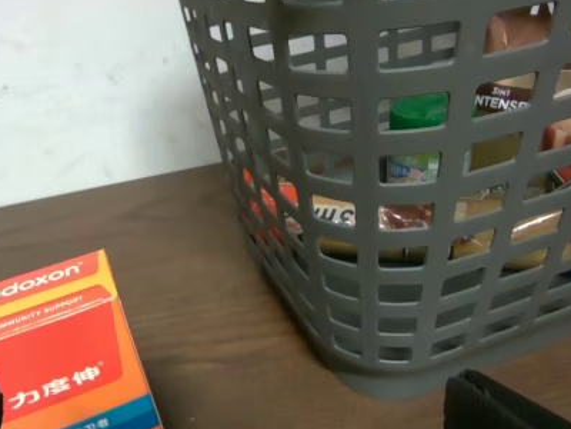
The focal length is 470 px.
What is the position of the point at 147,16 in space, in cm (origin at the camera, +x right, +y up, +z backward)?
(-16.0, 22.9, -52.6)

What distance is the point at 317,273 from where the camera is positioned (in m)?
0.24

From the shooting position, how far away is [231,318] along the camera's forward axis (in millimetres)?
361

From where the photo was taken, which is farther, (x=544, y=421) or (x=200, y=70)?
(x=200, y=70)

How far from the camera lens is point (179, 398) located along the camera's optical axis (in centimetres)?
29.6

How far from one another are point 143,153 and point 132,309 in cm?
28.2

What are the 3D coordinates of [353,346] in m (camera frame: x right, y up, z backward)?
(0.038, -0.076, -0.273)

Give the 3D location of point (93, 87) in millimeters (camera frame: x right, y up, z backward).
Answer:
(-234, 154, -544)

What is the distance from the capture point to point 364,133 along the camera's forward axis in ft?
0.58

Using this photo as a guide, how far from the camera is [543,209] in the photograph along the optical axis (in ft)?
0.73

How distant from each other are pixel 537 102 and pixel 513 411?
13.9 cm

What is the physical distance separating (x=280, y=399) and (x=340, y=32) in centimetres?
22.5

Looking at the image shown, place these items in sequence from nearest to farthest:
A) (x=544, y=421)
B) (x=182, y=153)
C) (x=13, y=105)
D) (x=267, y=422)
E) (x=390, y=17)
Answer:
(x=544, y=421) < (x=390, y=17) < (x=267, y=422) < (x=13, y=105) < (x=182, y=153)

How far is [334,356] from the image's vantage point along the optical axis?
287 millimetres

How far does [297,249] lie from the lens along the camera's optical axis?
0.25m

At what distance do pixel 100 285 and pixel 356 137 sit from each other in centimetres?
11.2

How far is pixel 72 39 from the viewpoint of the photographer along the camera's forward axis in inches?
20.16

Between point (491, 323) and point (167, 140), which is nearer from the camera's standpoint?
point (491, 323)

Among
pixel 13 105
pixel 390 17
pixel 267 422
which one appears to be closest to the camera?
pixel 390 17

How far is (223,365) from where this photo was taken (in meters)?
0.32

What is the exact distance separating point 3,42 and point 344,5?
496 millimetres

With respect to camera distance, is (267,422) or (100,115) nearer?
(267,422)

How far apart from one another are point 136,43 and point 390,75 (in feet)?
1.50
